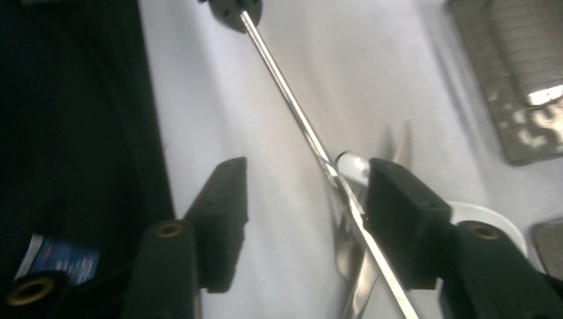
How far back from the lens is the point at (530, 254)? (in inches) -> Depth: 8.0 inches.
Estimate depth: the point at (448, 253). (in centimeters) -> 6.8 centimeters, roughly.
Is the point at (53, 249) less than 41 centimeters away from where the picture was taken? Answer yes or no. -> yes
